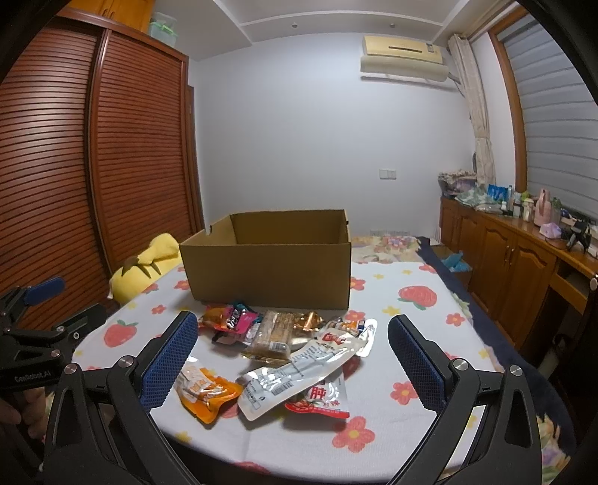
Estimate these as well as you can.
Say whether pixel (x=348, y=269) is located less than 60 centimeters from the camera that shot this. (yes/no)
yes
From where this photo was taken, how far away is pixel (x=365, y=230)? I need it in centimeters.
about 216.9 centimeters
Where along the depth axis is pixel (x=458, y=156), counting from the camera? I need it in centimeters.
about 169.7 centimeters
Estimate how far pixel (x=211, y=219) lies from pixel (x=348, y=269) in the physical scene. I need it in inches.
about 91.5 inches
